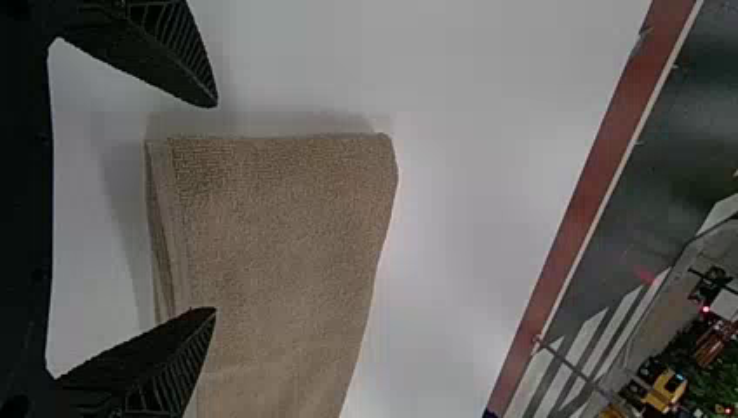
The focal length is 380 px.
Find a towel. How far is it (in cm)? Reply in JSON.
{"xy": [270, 208], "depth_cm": 24.2}
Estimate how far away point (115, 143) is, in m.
0.20
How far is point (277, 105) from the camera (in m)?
0.24
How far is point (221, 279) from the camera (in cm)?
24.6
